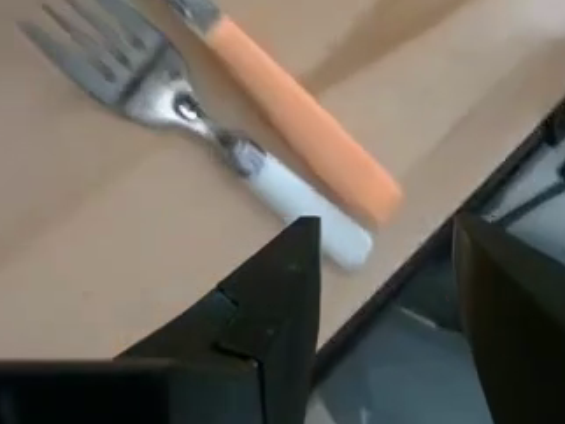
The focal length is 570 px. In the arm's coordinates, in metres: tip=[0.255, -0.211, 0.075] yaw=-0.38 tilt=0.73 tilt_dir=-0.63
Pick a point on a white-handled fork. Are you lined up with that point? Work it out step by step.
White-handled fork: at (171, 113)
Spot straight below the gripper: (177, 99)
Offset right in the image ≈ -0.003 m
Offset up in the image ≈ -0.004 m
Image right, in the arm's axes = (cos(yaw), sin(yaw)) = (cos(-0.38), sin(-0.38)) = (0.929, -0.371)
Image up, in the arm's axes = (-sin(yaw), cos(yaw)) = (0.371, 0.929)
Move = offset right × image right + offset up × image up = -0.003 × (0.929, -0.371) + (-0.004) × (0.371, 0.929) = (-0.004, -0.003) m
Target = tip + move = (0.255, -0.211) + (-0.004, -0.003) = (0.251, -0.214) m
Distance to move = √((-0.004)² + (-0.003)²) = 0.005 m
Lined up (within 0.02 m)? 0.005 < 0.02, so yes
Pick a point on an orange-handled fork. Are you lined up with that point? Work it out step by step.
Orange-handled fork: at (214, 25)
Spot straight below the gripper: (177, 99)
Offset right in the image ≈ 0.015 m
Offset up in the image ≈ 0.019 m
Image right, in the arm's axes = (cos(yaw), sin(yaw)) = (cos(-0.38), sin(-0.38)) = (0.929, -0.371)
Image up, in the arm's axes = (-sin(yaw), cos(yaw)) = (0.371, 0.929)
Move = offset right × image right + offset up × image up = 0.015 × (0.929, -0.371) + 0.019 × (0.371, 0.929) = (0.021, 0.012) m
Target = tip + move = (0.255, -0.211) + (0.021, 0.012) = (0.276, -0.199) m
Distance to move = √(0.021² + 0.012²) = 0.024 m
Lined up (within 0.02 m)? 0.024 ≥ 0.02, so no
